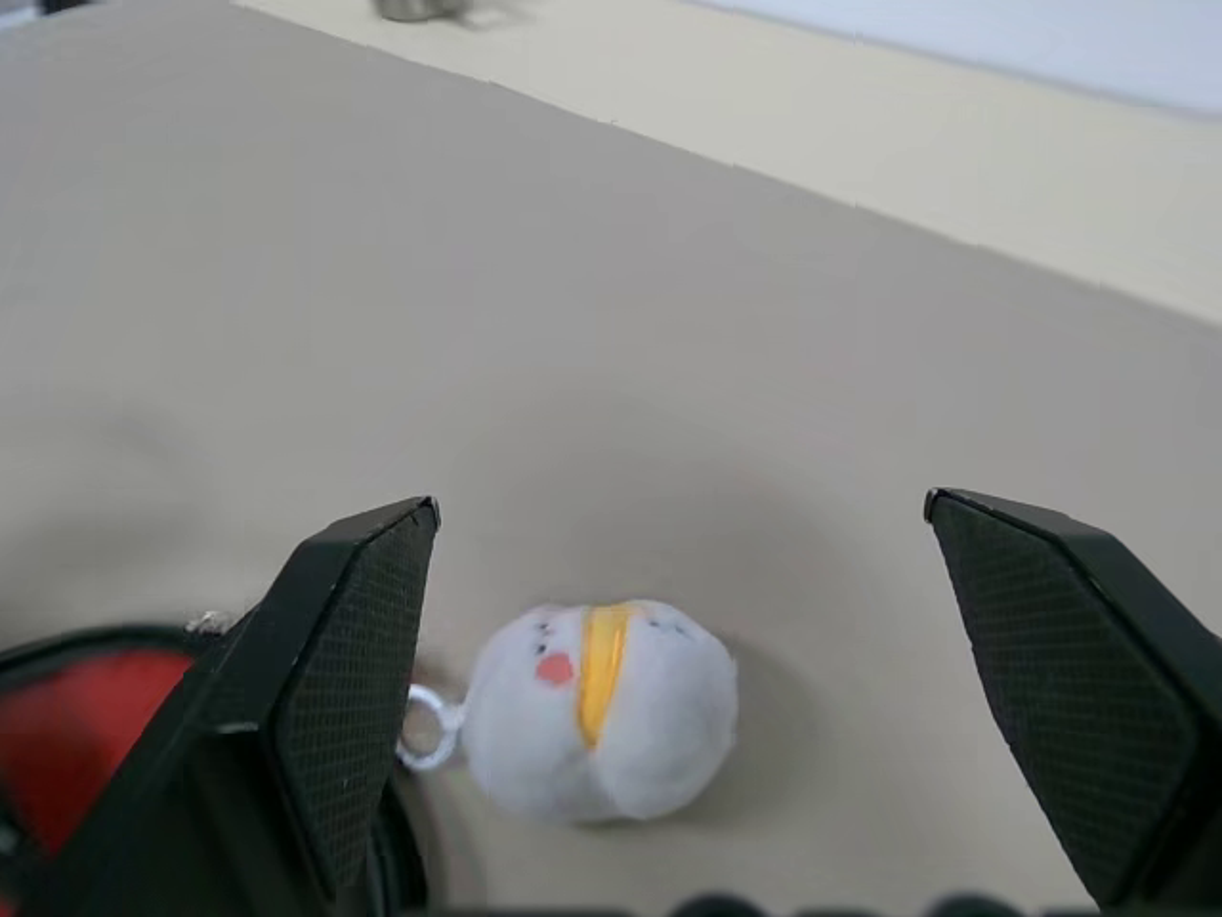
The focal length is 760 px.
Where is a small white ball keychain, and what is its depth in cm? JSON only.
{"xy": [602, 705], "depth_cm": 16.5}
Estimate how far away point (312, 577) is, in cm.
7.3
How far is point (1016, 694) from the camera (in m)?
0.084
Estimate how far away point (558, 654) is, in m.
0.173
